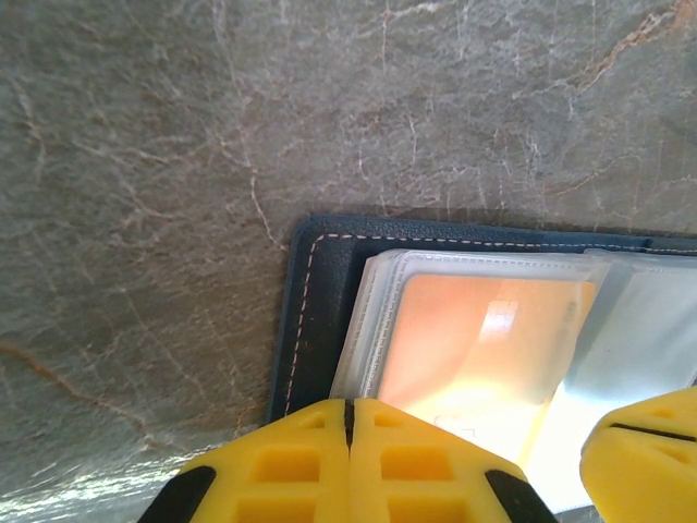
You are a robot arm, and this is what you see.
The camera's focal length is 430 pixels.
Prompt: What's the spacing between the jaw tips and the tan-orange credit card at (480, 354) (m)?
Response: 0.03

